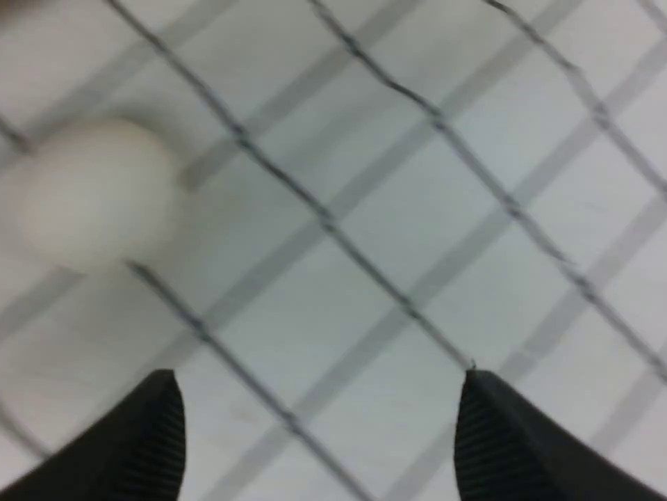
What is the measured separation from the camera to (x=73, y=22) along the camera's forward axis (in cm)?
18.6

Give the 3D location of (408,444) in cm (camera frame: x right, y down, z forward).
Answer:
(2.2, 5.6, 18.3)

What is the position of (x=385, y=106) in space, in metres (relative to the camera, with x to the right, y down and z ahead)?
(0.017, -0.046, 0.203)

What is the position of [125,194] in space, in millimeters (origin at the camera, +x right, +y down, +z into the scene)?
(-50, -13, 148)

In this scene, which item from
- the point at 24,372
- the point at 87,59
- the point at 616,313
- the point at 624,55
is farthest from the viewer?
the point at 624,55

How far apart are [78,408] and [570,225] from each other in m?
0.160

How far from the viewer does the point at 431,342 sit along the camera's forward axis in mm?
190

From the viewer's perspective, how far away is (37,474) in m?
0.078

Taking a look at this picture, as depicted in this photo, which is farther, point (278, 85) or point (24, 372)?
point (278, 85)

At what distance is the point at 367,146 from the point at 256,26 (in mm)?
52

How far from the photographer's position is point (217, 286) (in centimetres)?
17.8

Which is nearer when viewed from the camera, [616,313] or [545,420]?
[545,420]

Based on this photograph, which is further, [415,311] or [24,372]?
[415,311]

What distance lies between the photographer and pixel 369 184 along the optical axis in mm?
196

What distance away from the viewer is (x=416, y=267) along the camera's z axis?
194 mm

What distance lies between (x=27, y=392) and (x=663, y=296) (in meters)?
0.198

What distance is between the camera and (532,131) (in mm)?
213

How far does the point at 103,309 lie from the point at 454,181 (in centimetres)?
11.3

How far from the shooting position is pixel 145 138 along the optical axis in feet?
0.556

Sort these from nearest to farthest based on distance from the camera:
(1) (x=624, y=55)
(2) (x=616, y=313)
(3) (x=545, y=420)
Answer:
(3) (x=545, y=420) → (2) (x=616, y=313) → (1) (x=624, y=55)

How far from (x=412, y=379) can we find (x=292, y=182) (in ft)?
0.226

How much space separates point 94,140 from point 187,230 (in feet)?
0.122

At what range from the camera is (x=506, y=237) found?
0.203 m
